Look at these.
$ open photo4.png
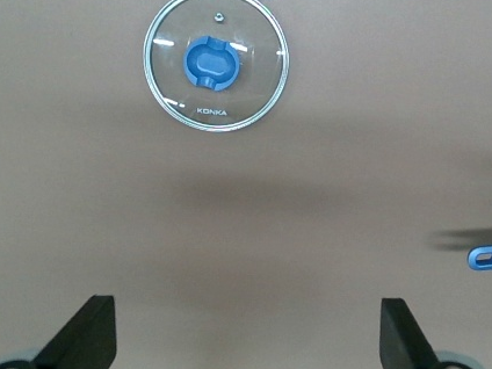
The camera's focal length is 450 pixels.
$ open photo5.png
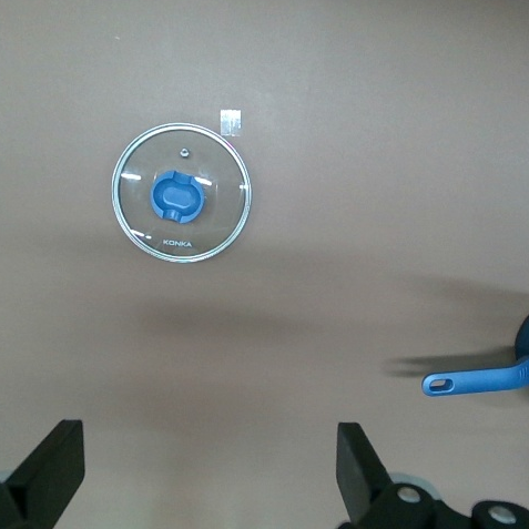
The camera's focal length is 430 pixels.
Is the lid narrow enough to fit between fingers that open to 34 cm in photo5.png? yes
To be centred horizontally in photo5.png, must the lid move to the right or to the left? right
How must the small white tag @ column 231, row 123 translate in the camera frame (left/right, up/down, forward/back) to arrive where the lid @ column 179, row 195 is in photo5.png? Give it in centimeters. 5.6 left; 9.5 down; 4.2 back
